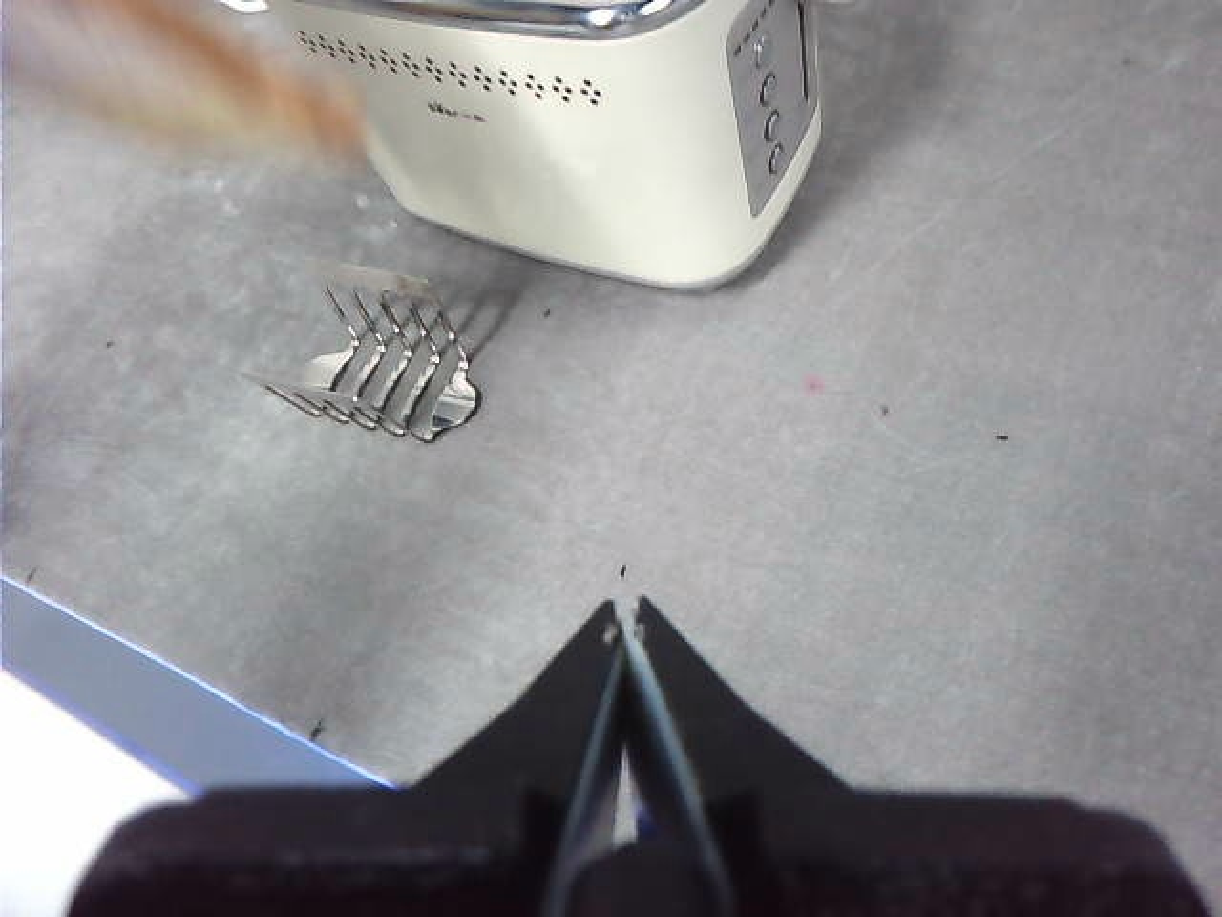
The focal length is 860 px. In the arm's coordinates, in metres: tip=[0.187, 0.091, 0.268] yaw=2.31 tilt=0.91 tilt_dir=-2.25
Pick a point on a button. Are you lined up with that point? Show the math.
Button: at (760, 46)
Where the gripper would land if lowered vertically: (747, 855)
Gap right in the picture ≈ 0.034 m
Gap up in the picture ≈ 0.297 m
Picture right, in the arm's axes = (cos(yaw), sin(yaw)) = (cos(2.31), sin(2.31)) = (-0.674, 0.739)
Picture up, in the arm's axes = (-sin(yaw), cos(yaw)) = (-0.739, -0.674)
Move = gap right × picture right + gap up × picture up = 0.034 × (-0.674, 0.739) + 0.297 × (-0.739, -0.674) = (-0.242, -0.175) m
Goal = tip + move = (0.187, 0.091) + (-0.242, -0.175) = (-0.055, -0.084) m
Length of the move = √((-0.242)² + (-0.175)²) = 0.299 m
Lined up (within 0.02 m)? 0.299 ≥ 0.02, so no
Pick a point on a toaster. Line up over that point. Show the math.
Toaster: at (634, 138)
Where the gripper would land if lowered vertically: (747, 855)
Gap right in the picture ≈ -0.021 m
Gap up in the picture ≈ 0.266 m
Picture right, in the arm's axes = (cos(yaw), sin(yaw)) = (cos(2.31), sin(2.31)) = (-0.674, 0.739)
Picture up, in the arm's axes = (-sin(yaw), cos(yaw)) = (-0.739, -0.674)
Move = gap right × picture right + gap up × picture up = -0.021 × (-0.674, 0.739) + 0.266 × (-0.739, -0.674) = (-0.182, -0.195) m
Goal = tip + move = (0.187, 0.091) + (-0.182, -0.195) = (0.005, -0.104) m
Length of the move = √((-0.182)² + (-0.195)²) = 0.267 m
Lined up to begin with (within 0.02 m)? 0.267 ≥ 0.02, so no
